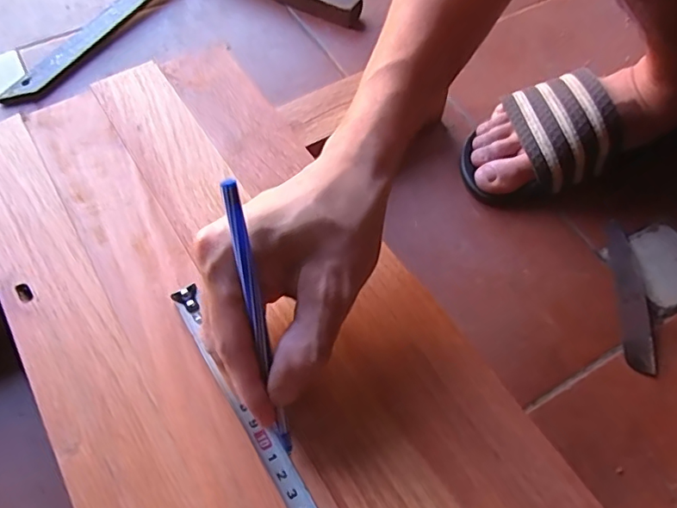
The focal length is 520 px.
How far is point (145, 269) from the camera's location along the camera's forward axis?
0.325 meters

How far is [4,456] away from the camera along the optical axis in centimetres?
36.7

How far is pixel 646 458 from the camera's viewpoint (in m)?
0.367

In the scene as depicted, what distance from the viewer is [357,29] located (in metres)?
0.615

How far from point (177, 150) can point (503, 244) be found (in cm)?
28.5

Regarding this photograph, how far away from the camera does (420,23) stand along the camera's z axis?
28.6 centimetres

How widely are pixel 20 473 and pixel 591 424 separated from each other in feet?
1.342

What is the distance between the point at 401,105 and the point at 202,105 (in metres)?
0.189

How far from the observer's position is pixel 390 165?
0.257 m

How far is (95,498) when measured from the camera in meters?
0.255

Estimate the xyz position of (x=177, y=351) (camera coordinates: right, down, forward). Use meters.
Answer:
(-0.092, 0.056, 0.296)

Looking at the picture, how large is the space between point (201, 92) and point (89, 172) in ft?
0.342

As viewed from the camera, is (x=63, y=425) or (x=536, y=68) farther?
(x=536, y=68)

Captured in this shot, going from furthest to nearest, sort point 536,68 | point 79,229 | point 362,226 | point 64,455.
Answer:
1. point 536,68
2. point 79,229
3. point 64,455
4. point 362,226

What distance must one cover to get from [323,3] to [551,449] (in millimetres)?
534

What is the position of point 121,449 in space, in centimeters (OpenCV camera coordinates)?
(-11.2, 10.0, 26.6)

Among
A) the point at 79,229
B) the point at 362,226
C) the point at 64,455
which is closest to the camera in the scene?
the point at 362,226

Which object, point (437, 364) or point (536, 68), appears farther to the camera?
point (536, 68)

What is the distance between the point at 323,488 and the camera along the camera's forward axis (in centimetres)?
25.8

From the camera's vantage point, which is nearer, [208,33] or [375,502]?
[375,502]

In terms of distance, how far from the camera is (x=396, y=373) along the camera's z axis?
0.284 m

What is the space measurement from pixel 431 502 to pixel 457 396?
5.6 centimetres

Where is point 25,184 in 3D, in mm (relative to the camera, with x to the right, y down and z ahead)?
(-215, -48, 355)
